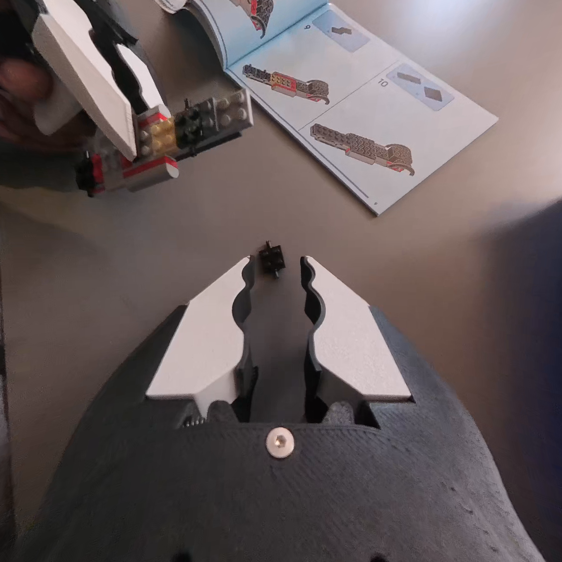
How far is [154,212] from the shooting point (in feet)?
0.604

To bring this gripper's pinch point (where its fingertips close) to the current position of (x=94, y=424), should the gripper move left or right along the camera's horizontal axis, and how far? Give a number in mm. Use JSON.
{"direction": "left", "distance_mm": 43}

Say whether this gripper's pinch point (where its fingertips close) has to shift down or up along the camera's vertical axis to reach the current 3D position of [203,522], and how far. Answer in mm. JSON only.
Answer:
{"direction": "down", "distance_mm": 56}

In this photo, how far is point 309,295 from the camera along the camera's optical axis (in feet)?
0.348

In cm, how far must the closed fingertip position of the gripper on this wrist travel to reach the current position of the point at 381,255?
7.1

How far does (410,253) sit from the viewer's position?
0.161 m

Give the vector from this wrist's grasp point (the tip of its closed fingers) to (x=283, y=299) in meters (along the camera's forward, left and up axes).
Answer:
(0.006, -0.003, -0.027)

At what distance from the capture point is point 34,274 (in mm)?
177

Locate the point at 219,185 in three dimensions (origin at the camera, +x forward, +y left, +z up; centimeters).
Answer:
(18.7, 4.9, 7.6)

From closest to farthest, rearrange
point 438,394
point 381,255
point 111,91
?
1. point 438,394
2. point 111,91
3. point 381,255

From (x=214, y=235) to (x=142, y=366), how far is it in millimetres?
121

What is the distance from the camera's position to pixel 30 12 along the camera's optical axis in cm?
10.6

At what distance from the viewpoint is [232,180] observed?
0.187 meters

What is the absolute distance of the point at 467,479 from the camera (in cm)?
4.9

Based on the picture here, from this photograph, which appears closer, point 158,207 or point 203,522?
point 203,522

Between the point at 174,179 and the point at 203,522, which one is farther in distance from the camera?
the point at 174,179

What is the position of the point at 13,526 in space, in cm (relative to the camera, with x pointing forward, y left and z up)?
(13.5, 15.3, -14.0)

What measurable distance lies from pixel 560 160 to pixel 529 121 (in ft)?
0.127

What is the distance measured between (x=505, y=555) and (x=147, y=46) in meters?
0.380

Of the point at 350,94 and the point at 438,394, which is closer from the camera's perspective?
the point at 438,394

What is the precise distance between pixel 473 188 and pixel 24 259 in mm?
339

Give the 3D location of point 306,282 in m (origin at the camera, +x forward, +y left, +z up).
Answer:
(0.134, -0.014, -0.001)

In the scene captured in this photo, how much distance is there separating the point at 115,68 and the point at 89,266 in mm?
132

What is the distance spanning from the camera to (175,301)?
0.164 metres

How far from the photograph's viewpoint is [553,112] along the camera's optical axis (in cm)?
18.1

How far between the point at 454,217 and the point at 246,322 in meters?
0.162

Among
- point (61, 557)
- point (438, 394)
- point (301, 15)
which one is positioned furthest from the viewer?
point (301, 15)
